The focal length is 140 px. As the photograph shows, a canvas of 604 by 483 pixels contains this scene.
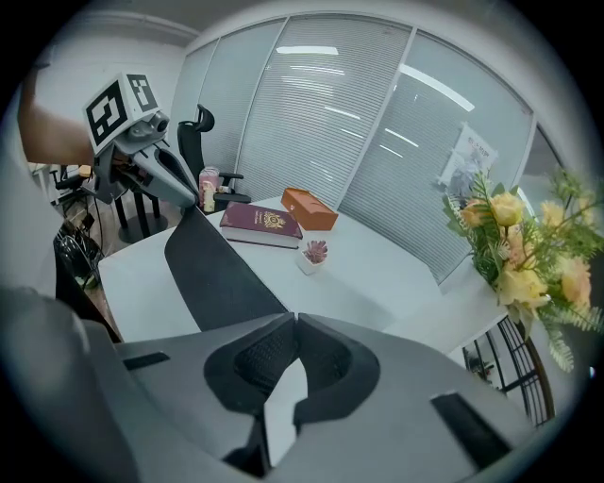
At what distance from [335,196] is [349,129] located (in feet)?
1.617

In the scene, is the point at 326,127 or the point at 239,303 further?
the point at 326,127

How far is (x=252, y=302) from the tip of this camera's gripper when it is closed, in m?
0.042

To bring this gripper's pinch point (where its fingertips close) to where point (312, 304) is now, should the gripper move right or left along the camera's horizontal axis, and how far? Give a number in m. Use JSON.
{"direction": "right", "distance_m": 0.036}

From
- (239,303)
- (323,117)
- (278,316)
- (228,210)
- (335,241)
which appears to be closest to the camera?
(278,316)

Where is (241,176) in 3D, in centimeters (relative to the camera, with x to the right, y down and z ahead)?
(-55.2, -62.6, 123.1)

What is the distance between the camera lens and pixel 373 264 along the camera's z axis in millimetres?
503

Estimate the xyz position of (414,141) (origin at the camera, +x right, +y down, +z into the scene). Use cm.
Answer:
(75.2, -65.5, 65.7)

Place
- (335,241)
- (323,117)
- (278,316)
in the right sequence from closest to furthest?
(278,316)
(335,241)
(323,117)

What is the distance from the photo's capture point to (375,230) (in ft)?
3.321

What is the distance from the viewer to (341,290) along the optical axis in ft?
1.132

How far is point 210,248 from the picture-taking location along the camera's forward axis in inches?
5.81

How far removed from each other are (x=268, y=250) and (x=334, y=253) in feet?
0.739

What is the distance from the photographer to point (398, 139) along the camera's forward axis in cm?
69.8

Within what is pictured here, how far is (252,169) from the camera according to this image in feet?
4.102

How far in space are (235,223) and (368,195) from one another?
939mm

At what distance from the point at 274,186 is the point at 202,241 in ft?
3.919

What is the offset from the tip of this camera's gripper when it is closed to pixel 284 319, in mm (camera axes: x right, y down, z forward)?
(-4, 5, -7)

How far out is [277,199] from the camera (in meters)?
0.695

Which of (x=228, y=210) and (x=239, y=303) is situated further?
(x=228, y=210)

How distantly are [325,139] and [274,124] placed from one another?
1.565 ft

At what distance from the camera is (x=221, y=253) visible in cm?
14.6

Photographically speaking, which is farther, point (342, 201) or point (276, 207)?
point (342, 201)

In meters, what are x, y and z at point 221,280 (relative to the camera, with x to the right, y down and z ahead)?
(-0.083, 0.041, 0.138)

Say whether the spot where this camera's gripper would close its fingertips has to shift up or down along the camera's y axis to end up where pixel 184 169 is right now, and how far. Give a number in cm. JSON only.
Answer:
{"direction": "up", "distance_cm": 16.2}

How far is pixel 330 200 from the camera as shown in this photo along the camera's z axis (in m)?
1.058

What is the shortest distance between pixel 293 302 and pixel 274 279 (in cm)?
6.5
